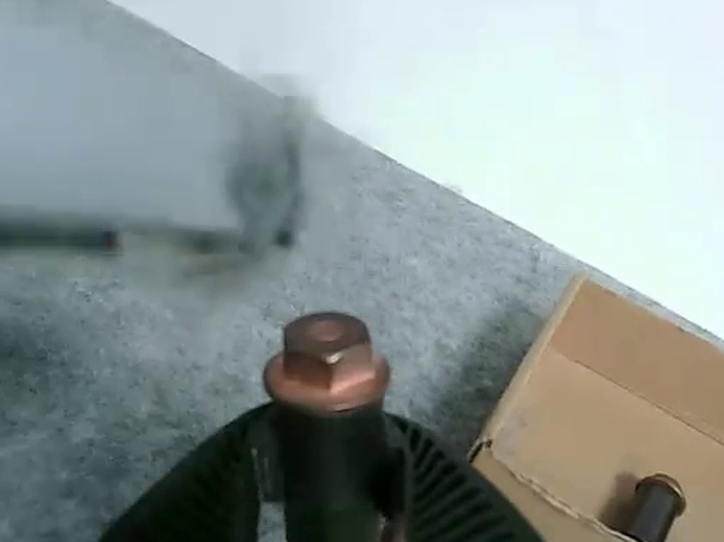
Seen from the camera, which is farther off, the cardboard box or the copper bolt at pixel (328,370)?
cardboard box
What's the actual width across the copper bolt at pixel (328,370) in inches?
0.7
